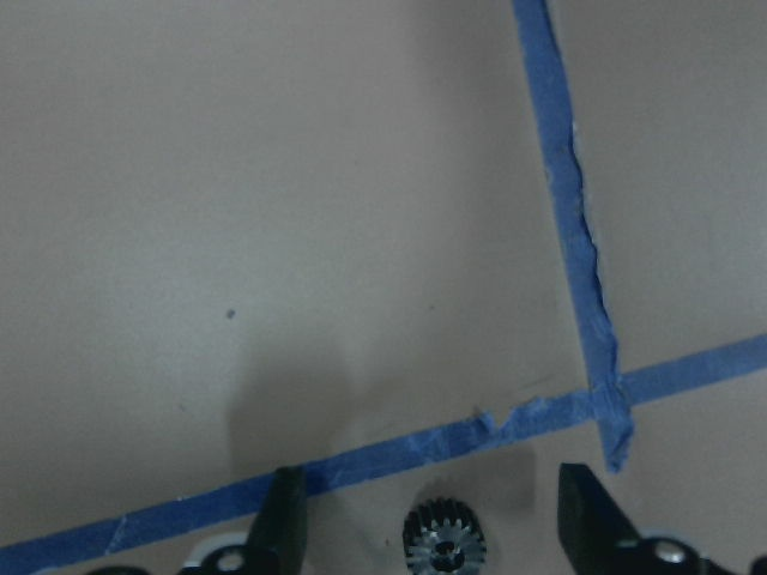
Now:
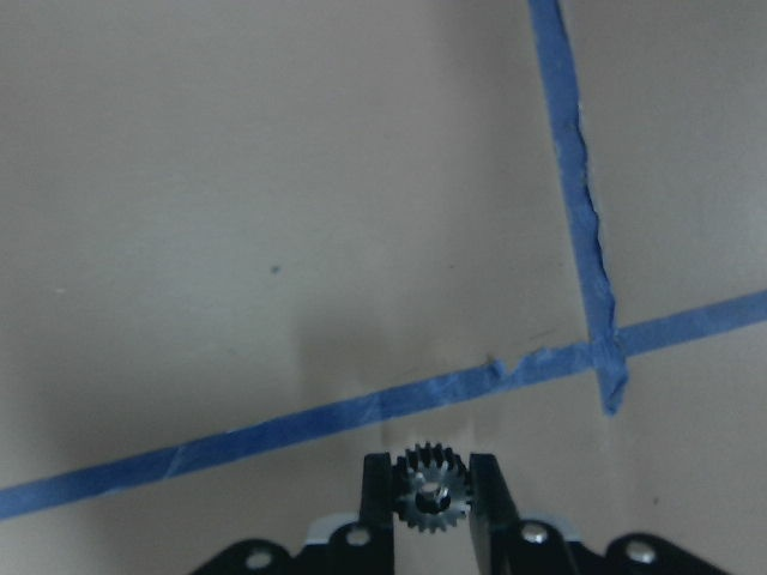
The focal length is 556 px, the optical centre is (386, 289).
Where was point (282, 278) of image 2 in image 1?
[237, 324]
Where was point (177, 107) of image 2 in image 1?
[114, 131]
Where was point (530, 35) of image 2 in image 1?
[515, 47]
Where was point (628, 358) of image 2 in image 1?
[633, 408]
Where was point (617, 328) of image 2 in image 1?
[620, 374]
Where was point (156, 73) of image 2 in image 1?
[89, 93]
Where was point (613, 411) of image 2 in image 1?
[617, 468]
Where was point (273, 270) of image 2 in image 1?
[229, 314]
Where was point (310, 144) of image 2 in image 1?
[268, 171]
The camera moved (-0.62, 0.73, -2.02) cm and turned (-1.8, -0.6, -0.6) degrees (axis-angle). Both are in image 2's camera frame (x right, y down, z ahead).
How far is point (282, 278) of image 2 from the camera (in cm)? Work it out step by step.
In image 1: (237, 324)
Lens distortion: small
Corrected for the turn = (237, 324) rotated by (1.8, 0.6, 0.6) degrees = (243, 305)
Parallax in x = 243 − 282 = -39 px
Pixels from centre = 243 − 386 = -143 px
Depth = (focal length × move right − pixels from centre × move ahead) / parallax = (556 × (-0.62) − (-143) × (-2.02)) / (-39) = (-344.72 − 288.86) / (-39) = -633.58 / (-39) = 16.2 cm
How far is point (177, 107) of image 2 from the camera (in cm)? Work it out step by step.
In image 1: (114, 131)
Lens distortion: small
Corrected for the turn = (114, 131) rotated by (1.8, 0.6, 0.6) degrees = (120, 110)
Parallax in x = 120 − 177 = -57 px
Pixels from centre = 120 − 386 = -266 px
Depth = (focal length × move right − pixels from centre × move ahead) / parallax = (556 × (-0.62) − (-266) × (-2.02)) / (-57) = (-344.72 − 537.32) / (-57) = -882.04 / (-57) = 15.5 cm
